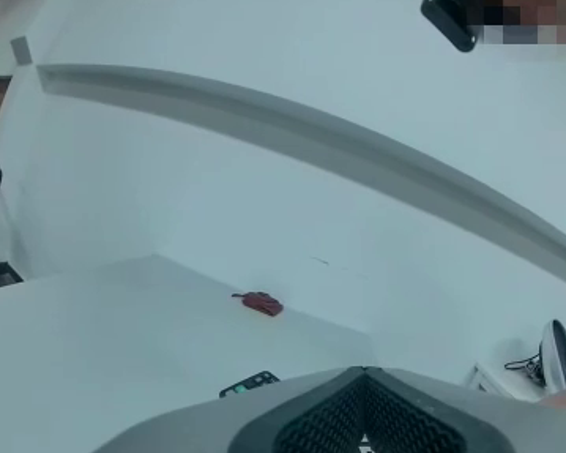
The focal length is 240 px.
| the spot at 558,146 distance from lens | 51.1 cm |
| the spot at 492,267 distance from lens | 63.6 cm |
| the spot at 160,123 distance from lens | 89.5 cm |
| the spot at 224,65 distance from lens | 77.4 cm |
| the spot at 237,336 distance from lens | 62.4 cm |
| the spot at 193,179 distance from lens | 87.8 cm |
